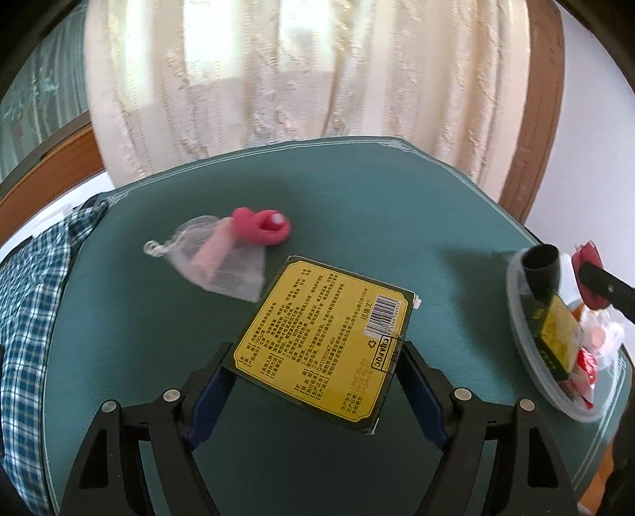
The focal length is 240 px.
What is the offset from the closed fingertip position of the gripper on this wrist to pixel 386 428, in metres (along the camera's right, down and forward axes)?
(0.045, 0.066, 0.009)

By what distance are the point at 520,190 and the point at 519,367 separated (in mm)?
1553

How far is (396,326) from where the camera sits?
0.311ft

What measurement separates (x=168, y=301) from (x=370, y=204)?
27.1 centimetres

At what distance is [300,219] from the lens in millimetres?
291

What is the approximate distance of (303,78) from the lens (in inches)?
15.71

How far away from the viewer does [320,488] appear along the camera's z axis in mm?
112

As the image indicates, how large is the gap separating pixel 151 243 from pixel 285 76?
443 millimetres

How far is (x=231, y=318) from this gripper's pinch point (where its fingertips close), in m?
0.098

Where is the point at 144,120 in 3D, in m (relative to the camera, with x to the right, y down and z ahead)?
(-0.346, -0.310, 0.322)

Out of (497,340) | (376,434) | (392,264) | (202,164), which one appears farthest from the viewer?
(202,164)

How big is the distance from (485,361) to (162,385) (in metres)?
0.265

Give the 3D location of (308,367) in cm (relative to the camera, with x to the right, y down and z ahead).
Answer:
(-0.4, 3.4, 8.8)

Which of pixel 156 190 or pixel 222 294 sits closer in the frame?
pixel 222 294

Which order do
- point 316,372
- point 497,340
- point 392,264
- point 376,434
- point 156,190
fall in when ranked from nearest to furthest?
point 316,372, point 376,434, point 497,340, point 392,264, point 156,190

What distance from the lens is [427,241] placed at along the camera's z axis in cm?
27.0

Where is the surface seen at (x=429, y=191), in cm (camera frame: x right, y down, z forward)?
(18.1, -14.2, 36.2)

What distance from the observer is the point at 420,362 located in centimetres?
8.9

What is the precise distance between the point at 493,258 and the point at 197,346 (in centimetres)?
33.8

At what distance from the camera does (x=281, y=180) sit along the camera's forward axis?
1.190 feet

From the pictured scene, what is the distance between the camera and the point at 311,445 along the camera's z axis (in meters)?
0.132

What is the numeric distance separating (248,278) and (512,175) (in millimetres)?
1464

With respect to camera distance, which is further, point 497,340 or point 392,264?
point 392,264

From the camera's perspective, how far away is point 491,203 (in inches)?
14.31

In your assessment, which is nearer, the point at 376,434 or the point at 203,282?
the point at 376,434

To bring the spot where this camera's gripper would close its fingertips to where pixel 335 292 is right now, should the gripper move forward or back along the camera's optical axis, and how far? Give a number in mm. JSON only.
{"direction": "back", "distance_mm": 26}

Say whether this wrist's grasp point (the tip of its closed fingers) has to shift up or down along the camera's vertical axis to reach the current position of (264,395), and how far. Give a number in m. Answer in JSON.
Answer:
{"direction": "down", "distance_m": 0.047}
